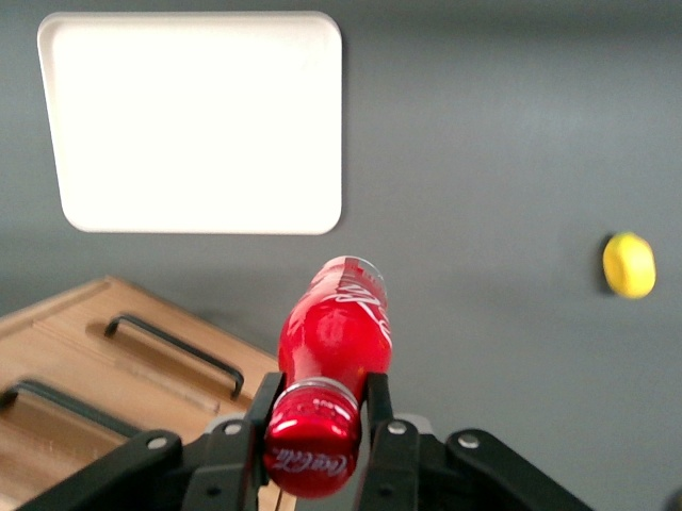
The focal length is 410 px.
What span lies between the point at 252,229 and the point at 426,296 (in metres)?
0.26

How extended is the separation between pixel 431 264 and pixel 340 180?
0.554 ft

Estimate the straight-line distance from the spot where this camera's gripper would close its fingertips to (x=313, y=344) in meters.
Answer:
0.02

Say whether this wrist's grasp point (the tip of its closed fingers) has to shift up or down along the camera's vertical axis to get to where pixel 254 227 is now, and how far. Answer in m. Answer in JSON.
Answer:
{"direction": "up", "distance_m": 0.092}

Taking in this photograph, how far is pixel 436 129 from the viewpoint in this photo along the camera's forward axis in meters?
0.53

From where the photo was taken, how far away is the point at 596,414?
617 mm

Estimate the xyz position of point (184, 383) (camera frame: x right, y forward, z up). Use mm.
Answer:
(-181, 459, -144)

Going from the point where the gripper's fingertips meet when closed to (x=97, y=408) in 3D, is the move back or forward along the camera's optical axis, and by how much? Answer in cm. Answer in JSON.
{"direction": "forward", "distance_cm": 21.7}

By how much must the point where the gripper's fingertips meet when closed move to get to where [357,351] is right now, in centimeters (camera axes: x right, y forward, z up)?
(1.4, 0.4, 1.6)

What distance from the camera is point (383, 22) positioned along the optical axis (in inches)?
19.58

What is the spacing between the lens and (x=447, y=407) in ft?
2.03

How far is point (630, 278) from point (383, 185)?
1.089 feet

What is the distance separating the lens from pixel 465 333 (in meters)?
0.59

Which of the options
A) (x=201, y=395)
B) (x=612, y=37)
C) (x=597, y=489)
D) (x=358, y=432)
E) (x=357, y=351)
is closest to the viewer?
(x=358, y=432)

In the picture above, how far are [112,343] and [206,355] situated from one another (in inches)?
4.01

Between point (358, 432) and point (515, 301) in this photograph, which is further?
point (515, 301)

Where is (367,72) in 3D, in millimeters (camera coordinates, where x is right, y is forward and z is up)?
(27, 511, 229)

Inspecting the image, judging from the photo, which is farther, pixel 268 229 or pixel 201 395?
pixel 268 229

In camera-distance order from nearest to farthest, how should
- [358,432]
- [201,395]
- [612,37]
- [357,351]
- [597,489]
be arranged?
[358,432] < [357,351] < [201,395] < [612,37] < [597,489]

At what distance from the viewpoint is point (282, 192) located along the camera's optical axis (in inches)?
21.47

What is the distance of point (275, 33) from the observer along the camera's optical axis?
50.1 centimetres

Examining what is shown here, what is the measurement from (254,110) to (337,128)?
108 mm

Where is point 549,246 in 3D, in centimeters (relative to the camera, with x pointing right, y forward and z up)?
(27.8, 55.8, 1.3)

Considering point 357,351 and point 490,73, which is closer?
point 357,351

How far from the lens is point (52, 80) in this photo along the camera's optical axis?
517 millimetres

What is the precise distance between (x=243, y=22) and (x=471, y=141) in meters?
0.32

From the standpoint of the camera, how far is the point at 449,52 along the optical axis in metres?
0.50
